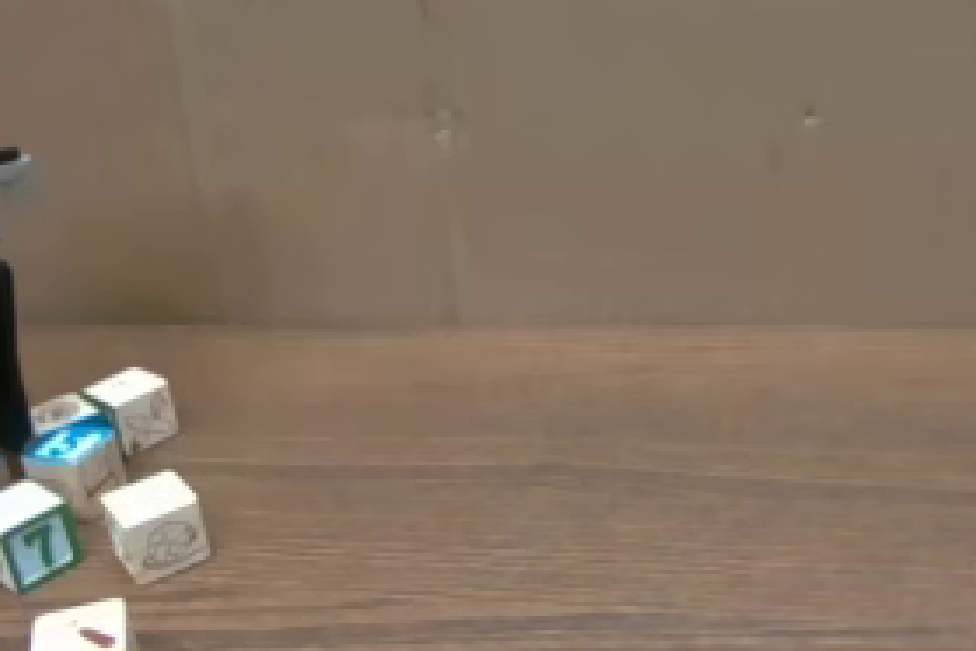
Measuring sideways from the butterfly cube at (155, 523), which edge of the frame, left or right, could a ruler reach in the shortest distance?
left
Which half of a non-mirrored copy of this photo contains the butterfly cube at (155, 523), right or left?
left
Turning the image 90 degrees clockwise, in which half would the blue-faced cube at (22, 519) land, top or bottom?
top
